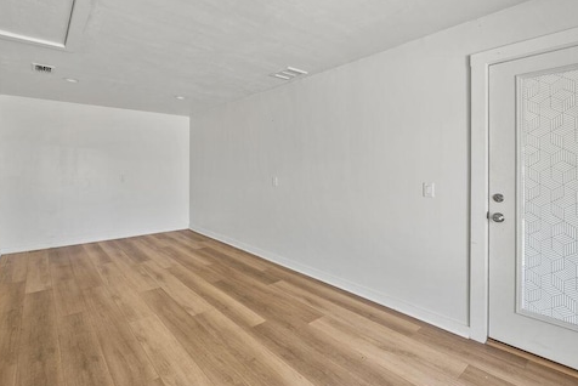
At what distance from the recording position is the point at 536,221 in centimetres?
215

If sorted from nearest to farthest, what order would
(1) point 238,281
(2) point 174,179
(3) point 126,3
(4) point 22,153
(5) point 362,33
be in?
(3) point 126,3 < (5) point 362,33 < (1) point 238,281 < (4) point 22,153 < (2) point 174,179

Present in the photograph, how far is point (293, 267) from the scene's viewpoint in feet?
12.5

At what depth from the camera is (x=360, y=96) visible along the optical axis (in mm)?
3108

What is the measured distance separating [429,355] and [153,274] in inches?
116

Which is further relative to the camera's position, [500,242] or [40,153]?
[40,153]

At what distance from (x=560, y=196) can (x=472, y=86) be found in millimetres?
947

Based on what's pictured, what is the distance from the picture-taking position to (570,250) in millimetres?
2016

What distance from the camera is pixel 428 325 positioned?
2496 mm

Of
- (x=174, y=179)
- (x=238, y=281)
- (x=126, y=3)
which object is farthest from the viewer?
(x=174, y=179)

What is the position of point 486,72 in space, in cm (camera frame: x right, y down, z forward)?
(141, -85, 234)

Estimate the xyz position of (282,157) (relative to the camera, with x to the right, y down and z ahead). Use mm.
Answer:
(-105, -443, 3981)

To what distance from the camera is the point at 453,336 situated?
2.34 m

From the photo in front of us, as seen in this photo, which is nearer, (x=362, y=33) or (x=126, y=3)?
(x=126, y=3)

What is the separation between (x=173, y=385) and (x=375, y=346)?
140 cm

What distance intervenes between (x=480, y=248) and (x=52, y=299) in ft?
12.4

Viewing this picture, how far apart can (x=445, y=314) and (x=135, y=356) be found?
2.37 metres

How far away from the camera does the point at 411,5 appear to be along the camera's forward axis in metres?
2.21

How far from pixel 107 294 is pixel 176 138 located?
3.86 metres

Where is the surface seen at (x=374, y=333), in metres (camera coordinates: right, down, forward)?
(0.67, 1.12, 2.34)

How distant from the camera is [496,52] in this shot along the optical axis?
7.53 feet

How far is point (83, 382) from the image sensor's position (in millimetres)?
1631
